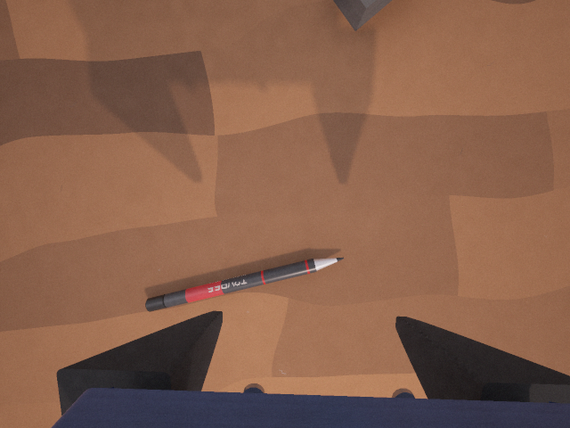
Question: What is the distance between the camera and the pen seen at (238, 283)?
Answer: 17.2 centimeters

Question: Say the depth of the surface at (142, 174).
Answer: 17.2 centimeters

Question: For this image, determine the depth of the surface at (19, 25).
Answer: 16.0 centimeters

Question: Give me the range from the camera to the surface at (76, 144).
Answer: 16.9 centimeters

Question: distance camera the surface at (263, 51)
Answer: 16.2 centimeters

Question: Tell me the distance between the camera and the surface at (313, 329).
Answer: 18.5 centimeters

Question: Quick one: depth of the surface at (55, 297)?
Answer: 18.3 centimeters

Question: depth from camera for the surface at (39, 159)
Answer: 17.1 centimeters

